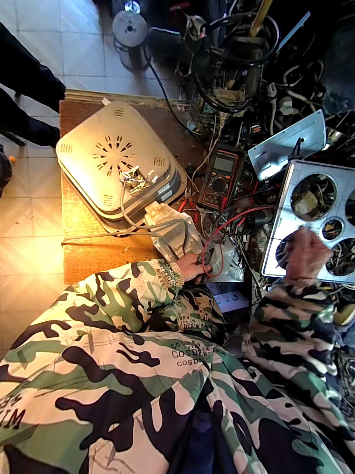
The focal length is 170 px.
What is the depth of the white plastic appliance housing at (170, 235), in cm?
48.1
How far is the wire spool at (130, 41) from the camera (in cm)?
115.3
